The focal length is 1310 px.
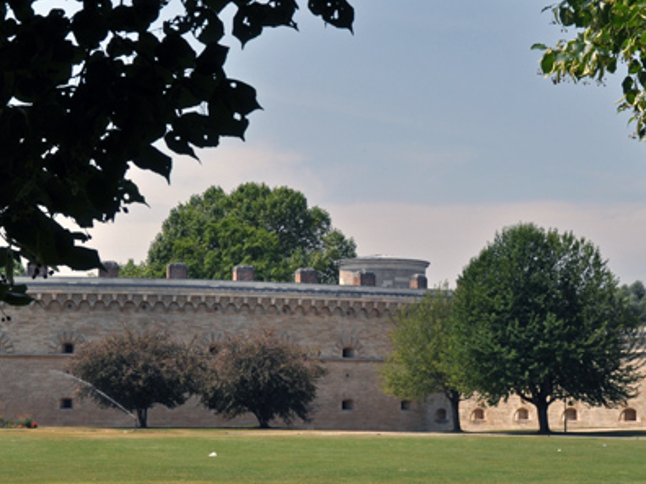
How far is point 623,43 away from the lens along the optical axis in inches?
414

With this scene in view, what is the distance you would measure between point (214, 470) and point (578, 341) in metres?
36.0

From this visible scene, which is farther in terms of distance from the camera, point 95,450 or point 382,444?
point 382,444

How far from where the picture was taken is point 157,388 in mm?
64833

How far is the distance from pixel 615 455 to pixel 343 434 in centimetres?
2350

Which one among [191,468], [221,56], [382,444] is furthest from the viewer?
[382,444]

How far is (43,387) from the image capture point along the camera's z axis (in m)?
69.2

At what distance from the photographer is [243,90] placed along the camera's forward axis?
15.7 ft

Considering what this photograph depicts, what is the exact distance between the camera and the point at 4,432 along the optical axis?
54.4 m

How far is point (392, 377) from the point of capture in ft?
230

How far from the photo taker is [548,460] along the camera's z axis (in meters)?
31.9

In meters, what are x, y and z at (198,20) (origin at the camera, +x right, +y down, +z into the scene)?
(-0.46, -0.83, 4.93)

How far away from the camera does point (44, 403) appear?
227 feet

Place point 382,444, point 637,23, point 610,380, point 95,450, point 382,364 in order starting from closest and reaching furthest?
1. point 637,23
2. point 95,450
3. point 382,444
4. point 610,380
5. point 382,364

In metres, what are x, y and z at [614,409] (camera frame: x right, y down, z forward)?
(16.16, 9.33, 72.37)

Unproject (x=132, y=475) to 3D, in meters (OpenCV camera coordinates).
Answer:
(-3.62, 4.45, 25.11)

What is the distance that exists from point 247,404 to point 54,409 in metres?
10.6

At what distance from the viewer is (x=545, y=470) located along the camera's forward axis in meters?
27.4

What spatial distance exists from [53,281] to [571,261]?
95.0 ft

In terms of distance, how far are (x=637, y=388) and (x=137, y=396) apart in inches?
995

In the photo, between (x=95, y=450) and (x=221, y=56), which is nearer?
(x=221, y=56)

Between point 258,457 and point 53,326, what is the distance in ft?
129

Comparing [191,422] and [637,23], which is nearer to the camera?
[637,23]
